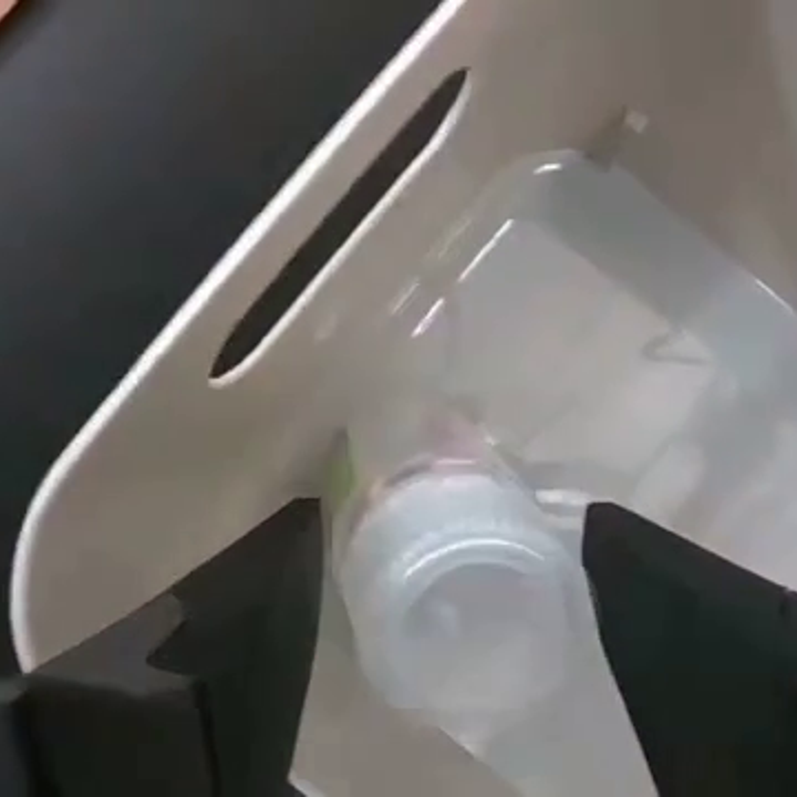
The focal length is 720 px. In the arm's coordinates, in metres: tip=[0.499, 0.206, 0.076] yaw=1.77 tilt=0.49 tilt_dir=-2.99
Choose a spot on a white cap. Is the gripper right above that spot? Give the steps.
White cap: at (450, 603)
Going straight down, the gripper lands at: (457, 529)
Offset right in the picture: about -0.002 m
Offset up in the picture: about -0.010 m
Picture right, in the arm's axes = (cos(yaw), sin(yaw)) = (cos(1.77), sin(1.77)) = (-0.198, 0.980)
Picture up, in the arm's axes = (-sin(yaw), cos(yaw)) = (-0.980, -0.198)
Move = offset right * picture right + offset up * picture up = -0.002 * (-0.198, 0.980) + (-0.010) * (-0.980, -0.198) = (0.010, 0.000) m
Target = tip + move = (0.499, 0.206) + (0.010, 0.000) = (0.509, 0.206) m
Distance to move = sqrt(0.010^2 + 0.000^2) = 0.010 m
Lined up (within 0.02 m)? 0.010 < 0.02, so yes
